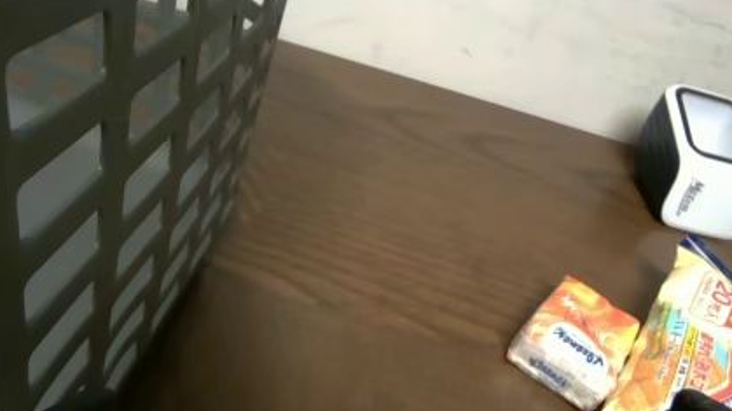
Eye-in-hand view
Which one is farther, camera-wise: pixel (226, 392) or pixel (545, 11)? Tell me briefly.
Of the pair pixel (226, 392) and pixel (545, 11), the one farther out is pixel (545, 11).

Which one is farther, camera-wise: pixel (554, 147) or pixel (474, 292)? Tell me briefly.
Of the pair pixel (554, 147) and pixel (474, 292), the one farther out is pixel (554, 147).

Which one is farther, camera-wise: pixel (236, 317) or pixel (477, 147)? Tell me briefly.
Of the pair pixel (236, 317) and pixel (477, 147), the one farther out is pixel (477, 147).

